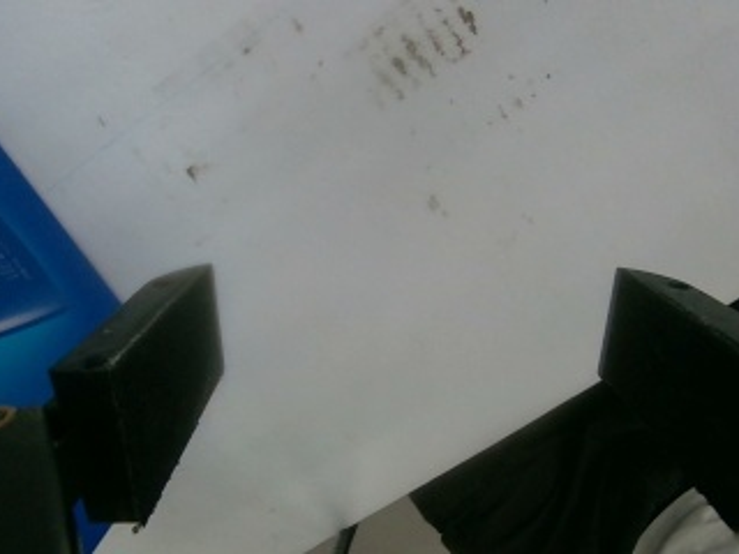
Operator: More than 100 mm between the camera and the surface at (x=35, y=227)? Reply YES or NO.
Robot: YES
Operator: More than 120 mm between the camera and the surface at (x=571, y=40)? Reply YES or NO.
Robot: YES
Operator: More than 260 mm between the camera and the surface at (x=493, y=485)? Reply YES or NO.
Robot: YES
